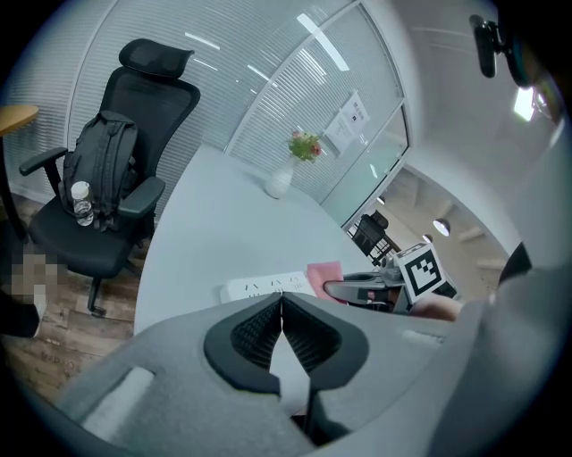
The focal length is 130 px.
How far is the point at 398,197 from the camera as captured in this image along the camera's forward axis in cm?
368.8

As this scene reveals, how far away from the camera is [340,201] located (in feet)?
5.677

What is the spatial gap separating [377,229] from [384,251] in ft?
1.589

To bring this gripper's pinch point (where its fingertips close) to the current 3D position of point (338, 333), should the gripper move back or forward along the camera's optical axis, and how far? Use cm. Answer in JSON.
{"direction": "back", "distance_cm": 5.9}

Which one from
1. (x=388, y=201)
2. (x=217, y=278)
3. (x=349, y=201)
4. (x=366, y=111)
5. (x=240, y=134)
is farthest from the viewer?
(x=388, y=201)

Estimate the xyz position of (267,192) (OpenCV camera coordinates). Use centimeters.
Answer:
(-7.4, -15.4, 60.3)

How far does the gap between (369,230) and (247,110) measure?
2.295 meters

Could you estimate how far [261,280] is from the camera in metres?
0.190

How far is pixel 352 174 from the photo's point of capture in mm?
1491

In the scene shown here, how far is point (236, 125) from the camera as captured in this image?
704 mm

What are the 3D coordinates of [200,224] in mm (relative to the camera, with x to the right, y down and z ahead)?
(-159, -3, 235)

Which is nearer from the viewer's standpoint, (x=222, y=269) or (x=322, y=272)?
(x=222, y=269)

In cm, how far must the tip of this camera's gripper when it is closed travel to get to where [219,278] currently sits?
12.5

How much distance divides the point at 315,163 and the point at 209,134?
88.0 cm

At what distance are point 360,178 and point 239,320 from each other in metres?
2.015

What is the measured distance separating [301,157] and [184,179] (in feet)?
1.434

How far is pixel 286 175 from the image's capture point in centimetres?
57.3

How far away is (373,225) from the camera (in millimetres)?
1994

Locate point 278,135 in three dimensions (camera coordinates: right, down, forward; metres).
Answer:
(-0.039, -0.645, 0.853)

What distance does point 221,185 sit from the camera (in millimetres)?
409

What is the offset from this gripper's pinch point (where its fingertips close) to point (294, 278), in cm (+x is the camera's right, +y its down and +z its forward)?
(1.1, 4.2, 12.3)

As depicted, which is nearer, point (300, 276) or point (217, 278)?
point (217, 278)

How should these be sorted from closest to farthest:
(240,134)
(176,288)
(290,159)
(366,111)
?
1. (176,288)
2. (290,159)
3. (240,134)
4. (366,111)

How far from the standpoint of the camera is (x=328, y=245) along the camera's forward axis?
550 millimetres

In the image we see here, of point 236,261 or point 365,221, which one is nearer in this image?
point 236,261

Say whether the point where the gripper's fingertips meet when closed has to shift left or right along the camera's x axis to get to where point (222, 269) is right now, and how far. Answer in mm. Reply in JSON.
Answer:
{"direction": "left", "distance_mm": 103}

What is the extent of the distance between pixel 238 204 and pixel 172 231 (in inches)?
8.33
